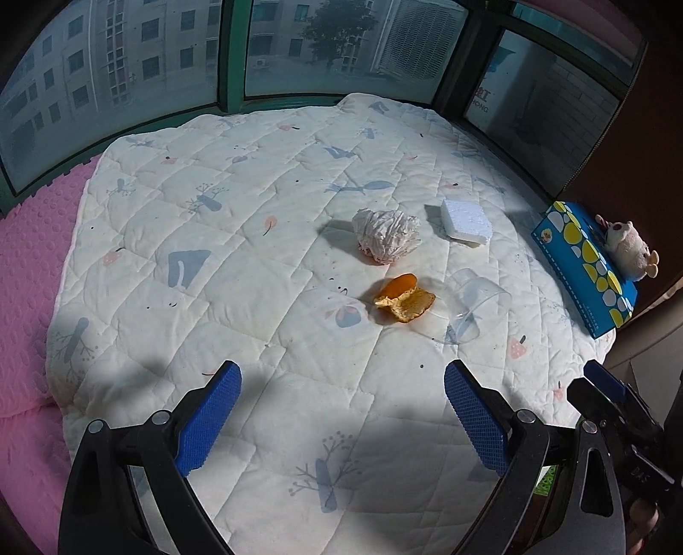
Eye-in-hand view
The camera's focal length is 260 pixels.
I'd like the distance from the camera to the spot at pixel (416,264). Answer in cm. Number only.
27.2
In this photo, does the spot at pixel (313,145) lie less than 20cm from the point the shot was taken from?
No
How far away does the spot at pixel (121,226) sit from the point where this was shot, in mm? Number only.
220
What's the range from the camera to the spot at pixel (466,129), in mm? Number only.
625
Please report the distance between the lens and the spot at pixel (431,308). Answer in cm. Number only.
24.5
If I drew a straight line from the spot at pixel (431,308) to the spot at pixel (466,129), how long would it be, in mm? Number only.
699
